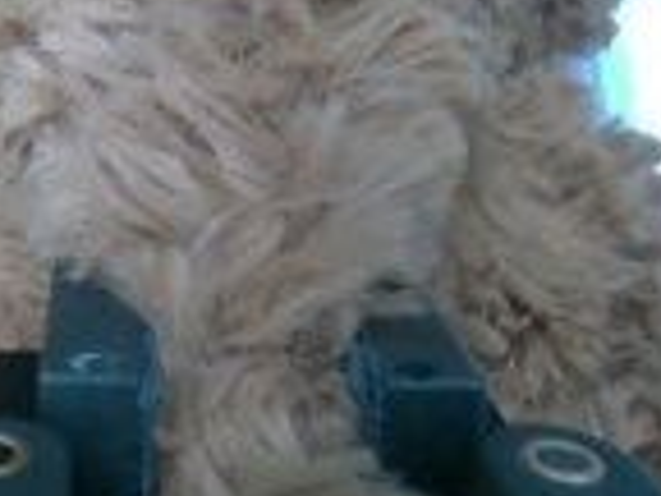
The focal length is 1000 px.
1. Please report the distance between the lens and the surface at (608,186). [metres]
0.130
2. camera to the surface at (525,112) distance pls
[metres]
0.137
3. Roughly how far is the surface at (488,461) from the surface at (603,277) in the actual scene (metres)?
0.044
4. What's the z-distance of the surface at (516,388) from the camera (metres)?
0.104
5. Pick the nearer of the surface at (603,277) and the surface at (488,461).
surface at (488,461)
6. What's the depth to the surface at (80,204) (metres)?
0.093
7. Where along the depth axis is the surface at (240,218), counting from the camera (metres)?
0.094
